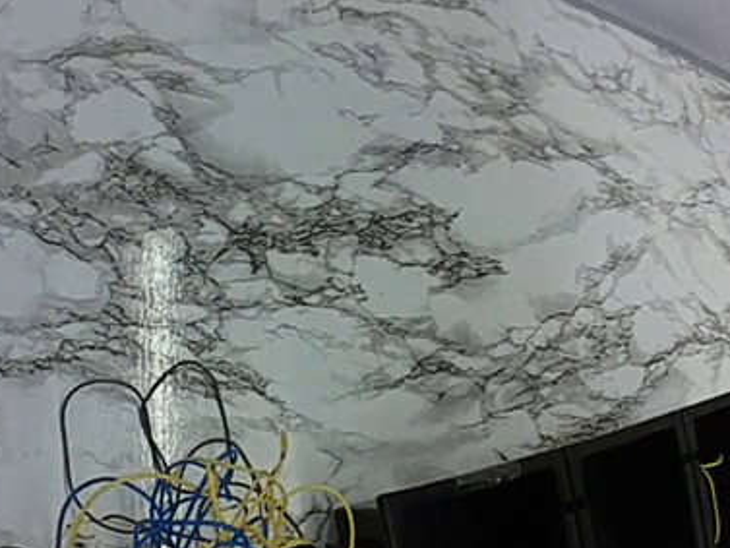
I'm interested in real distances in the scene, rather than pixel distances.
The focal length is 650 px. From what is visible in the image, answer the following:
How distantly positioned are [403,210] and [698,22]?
1.812ft

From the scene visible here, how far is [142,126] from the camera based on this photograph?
0.375m

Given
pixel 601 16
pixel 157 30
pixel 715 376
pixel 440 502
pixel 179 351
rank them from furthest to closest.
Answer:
pixel 601 16 > pixel 715 376 > pixel 157 30 > pixel 179 351 > pixel 440 502

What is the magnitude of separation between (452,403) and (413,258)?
100 millimetres

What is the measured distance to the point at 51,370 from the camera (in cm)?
31.1

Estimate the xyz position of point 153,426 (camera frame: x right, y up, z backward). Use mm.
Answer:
(-112, -81, -328)

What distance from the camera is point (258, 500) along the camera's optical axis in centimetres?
34.1

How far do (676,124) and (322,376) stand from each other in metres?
0.528

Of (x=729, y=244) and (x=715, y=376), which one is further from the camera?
(x=729, y=244)

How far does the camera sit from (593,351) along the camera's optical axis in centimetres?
49.4

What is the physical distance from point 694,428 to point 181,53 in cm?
43.3

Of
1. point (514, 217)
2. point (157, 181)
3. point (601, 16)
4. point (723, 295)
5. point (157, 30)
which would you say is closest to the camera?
point (157, 181)

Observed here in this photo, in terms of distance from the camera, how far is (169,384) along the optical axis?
0.339 metres

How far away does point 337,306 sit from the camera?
0.401 metres

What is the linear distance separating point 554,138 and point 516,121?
0.044 metres

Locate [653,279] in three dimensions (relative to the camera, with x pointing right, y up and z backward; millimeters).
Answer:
(265, -6, -561)

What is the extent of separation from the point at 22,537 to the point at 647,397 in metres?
0.470

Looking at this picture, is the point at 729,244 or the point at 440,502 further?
the point at 729,244

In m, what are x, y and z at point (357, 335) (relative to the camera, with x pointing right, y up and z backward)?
(-0.005, -0.038, -0.401)

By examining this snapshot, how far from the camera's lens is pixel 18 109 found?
1.115 feet

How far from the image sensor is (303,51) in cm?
45.0

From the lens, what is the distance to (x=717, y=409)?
0.428 metres

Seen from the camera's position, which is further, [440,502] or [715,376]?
[715,376]
